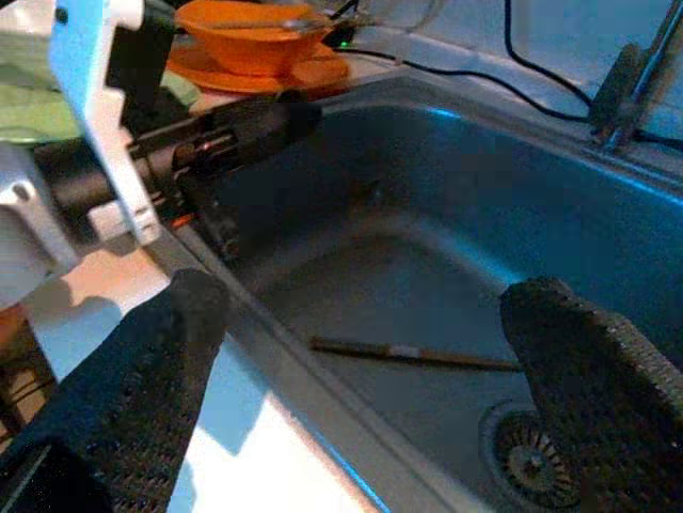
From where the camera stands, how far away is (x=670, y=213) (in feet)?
1.22

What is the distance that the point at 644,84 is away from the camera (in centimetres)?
39.3

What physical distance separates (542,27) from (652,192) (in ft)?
0.73

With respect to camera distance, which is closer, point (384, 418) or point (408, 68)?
point (384, 418)

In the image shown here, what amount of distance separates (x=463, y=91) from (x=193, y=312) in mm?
529

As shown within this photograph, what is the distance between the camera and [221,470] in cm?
16.4

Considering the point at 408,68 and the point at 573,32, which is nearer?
the point at 573,32

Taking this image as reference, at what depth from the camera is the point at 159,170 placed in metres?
0.19

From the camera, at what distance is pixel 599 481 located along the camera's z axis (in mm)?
70

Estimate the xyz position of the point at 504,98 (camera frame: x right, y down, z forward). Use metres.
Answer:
(0.200, -0.187, 0.521)

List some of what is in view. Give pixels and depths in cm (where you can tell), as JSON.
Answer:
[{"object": "chopstick", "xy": [411, 355], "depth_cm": 43.8}, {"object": "drain", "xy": [529, 456]}]

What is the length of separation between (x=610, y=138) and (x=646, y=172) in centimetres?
5.2

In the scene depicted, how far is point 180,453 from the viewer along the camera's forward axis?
0.249 feet

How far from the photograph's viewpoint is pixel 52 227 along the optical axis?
0.543 ft

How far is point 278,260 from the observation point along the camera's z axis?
1.625 ft

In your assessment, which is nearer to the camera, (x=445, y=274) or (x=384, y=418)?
(x=384, y=418)

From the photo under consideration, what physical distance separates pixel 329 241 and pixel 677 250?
0.35m

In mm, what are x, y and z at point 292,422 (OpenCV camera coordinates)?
(-20, 72, 180)
